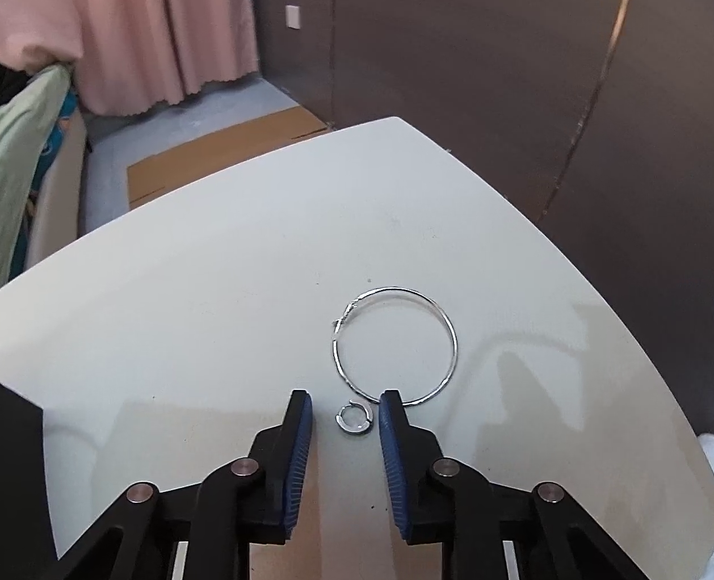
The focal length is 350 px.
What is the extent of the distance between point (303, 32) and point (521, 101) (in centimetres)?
81.1

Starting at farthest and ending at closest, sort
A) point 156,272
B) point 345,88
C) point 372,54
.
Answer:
point 345,88 → point 372,54 → point 156,272

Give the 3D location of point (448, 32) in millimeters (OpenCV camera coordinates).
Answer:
(172, -478, 502)

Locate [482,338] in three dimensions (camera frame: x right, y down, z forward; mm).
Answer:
(54, 20, 142)

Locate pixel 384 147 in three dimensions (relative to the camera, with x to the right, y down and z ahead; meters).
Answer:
(0.019, -0.095, 0.220)

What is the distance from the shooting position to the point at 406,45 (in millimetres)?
606

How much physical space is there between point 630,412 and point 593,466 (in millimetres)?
35

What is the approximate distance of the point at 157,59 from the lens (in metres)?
0.960

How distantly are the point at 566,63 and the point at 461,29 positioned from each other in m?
0.213

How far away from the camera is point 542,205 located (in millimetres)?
525

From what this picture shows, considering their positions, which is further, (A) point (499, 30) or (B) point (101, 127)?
(B) point (101, 127)

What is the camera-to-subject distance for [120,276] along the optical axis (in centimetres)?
15.5

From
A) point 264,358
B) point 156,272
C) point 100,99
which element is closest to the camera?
point 264,358

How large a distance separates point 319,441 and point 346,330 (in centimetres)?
4.7

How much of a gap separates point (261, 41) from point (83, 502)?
1627mm

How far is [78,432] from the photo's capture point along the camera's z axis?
0.107 metres

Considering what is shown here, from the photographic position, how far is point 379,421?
4.56 inches

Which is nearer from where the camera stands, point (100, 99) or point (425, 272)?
point (425, 272)

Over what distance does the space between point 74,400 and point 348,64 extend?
96.6cm

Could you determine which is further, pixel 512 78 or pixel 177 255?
pixel 512 78

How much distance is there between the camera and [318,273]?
15.9cm

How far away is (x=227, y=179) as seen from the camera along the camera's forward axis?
0.200m

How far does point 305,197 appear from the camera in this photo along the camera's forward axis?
0.621ft
